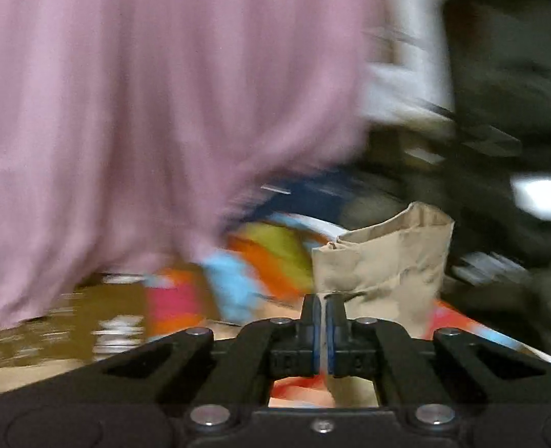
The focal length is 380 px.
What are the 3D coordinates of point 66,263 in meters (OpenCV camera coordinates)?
(-0.554, 0.104, 0.897)

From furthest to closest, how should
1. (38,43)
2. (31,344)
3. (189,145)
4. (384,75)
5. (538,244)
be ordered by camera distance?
(384,75), (189,145), (38,43), (31,344), (538,244)

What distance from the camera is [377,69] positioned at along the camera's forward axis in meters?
1.271

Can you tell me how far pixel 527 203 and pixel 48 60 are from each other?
1.224 metres

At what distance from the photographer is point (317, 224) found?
3.053 ft

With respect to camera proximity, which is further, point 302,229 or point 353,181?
point 353,181

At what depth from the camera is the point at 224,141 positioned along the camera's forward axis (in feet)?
3.949

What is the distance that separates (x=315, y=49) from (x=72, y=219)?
0.961 m

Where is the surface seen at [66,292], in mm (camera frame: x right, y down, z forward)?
(-543, 177, 872)

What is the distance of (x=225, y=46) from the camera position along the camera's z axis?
1113mm

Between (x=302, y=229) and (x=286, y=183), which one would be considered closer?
(x=302, y=229)

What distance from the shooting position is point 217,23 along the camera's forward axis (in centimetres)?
109.2

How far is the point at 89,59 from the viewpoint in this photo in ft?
3.046

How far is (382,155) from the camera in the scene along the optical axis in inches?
45.64

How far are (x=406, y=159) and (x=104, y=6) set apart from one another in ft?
3.311

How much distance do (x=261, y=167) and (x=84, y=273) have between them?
646 mm

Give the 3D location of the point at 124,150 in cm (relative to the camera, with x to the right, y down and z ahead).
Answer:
(-45.4, -21.4, 106.5)

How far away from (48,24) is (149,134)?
1.562 ft

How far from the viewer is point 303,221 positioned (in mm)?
930

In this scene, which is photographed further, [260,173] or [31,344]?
[260,173]

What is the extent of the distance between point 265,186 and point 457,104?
2.327 feet

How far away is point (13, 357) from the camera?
1.996ft

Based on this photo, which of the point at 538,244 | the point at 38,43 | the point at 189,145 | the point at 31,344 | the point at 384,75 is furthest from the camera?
the point at 384,75
